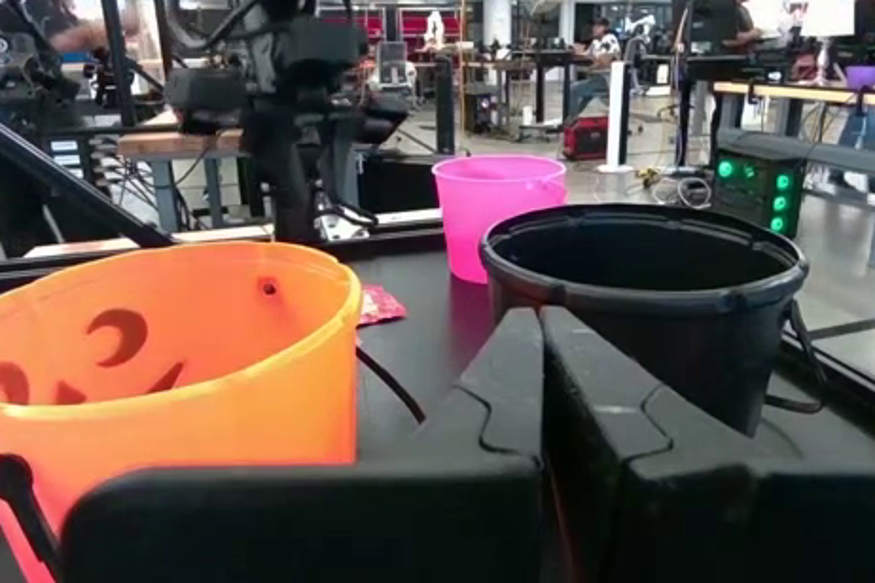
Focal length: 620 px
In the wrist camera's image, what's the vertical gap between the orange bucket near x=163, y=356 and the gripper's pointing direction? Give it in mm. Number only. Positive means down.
+135
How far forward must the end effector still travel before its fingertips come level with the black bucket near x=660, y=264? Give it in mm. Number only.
304
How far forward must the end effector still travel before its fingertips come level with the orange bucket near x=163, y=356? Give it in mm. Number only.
218
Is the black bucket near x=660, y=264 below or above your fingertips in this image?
Above
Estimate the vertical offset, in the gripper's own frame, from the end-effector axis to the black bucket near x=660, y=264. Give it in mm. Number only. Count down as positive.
+112
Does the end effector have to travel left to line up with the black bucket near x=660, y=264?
No
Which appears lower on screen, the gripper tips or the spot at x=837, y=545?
The spot at x=837, y=545
